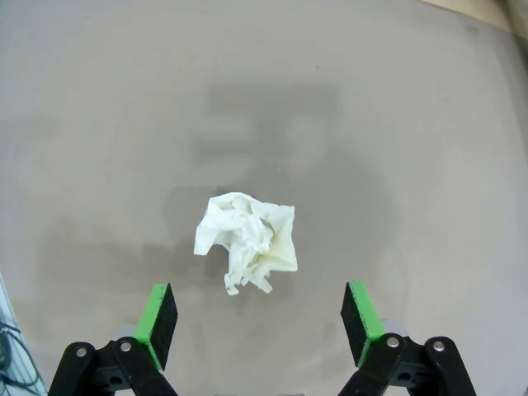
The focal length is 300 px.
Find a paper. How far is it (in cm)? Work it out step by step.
Position in the image: (253, 228)
Edges: (195, 245), (291, 240)
Size in pixels = √((291 - 195)² + (245 - 240)²) = 96 px
Physical size ≈ 5.4 cm
Distance = focal length × physical size / size in pixels = 300 × 5.4 / 96 = 16.9 cm
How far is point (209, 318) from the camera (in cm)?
19.4
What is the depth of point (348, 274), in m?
0.191
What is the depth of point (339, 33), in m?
0.166
